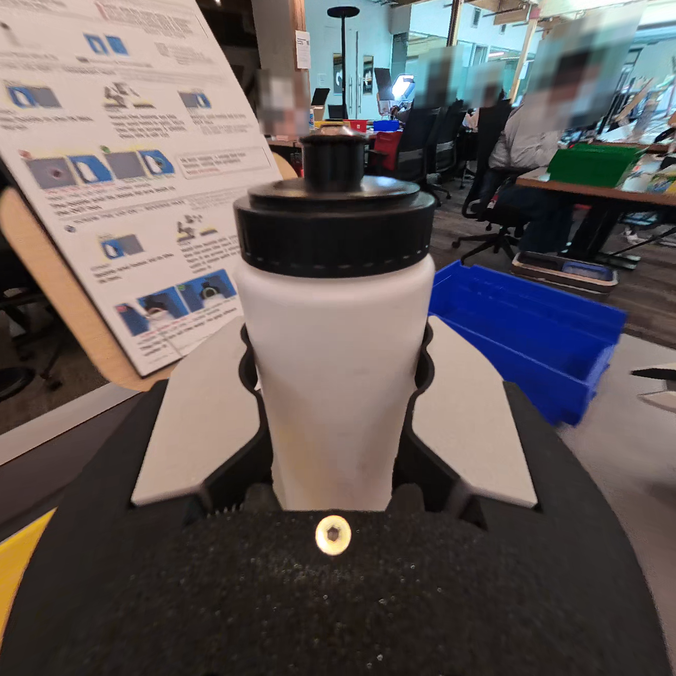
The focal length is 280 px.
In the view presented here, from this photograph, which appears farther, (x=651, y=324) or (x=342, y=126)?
(x=651, y=324)

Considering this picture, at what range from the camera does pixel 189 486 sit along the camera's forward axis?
0.060 m

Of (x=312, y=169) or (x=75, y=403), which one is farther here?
(x=75, y=403)

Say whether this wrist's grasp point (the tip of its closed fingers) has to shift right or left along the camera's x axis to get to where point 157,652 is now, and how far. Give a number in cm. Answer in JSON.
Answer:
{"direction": "left", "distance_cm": 2.3}

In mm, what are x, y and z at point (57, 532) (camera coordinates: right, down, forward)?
(-52, 36, 53)

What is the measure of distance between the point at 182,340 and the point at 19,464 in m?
0.296

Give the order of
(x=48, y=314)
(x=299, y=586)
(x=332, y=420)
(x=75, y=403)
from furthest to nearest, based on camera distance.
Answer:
(x=48, y=314) → (x=75, y=403) → (x=332, y=420) → (x=299, y=586)

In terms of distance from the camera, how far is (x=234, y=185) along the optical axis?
381 mm

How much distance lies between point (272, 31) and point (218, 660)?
7.230 m

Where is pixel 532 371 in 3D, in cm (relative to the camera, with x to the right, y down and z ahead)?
(25.2, 4.3, 36.6)

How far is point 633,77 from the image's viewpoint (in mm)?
3365

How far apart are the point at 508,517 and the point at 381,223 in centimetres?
6.8

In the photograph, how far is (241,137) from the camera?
1.284ft

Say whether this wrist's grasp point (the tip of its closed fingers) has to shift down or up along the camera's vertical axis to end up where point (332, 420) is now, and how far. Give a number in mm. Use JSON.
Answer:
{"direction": "down", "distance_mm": 40}

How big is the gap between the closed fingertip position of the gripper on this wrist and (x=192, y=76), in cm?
43.2

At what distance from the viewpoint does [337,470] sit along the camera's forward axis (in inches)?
4.86

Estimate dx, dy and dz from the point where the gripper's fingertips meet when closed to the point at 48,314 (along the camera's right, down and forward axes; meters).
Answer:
(-1.856, -0.143, 1.676)

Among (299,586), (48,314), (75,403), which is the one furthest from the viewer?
(48,314)

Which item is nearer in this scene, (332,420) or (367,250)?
(367,250)

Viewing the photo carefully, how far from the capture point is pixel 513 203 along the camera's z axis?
5.985 ft

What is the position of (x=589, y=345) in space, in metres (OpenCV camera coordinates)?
(0.421, 0.013, 0.475)

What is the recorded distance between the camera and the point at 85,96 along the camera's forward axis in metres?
0.294

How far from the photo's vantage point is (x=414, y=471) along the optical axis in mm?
72

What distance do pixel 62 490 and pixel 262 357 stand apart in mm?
440

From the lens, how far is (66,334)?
66.36 inches

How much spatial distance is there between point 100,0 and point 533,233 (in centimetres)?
218.6

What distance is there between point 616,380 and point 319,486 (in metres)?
0.566
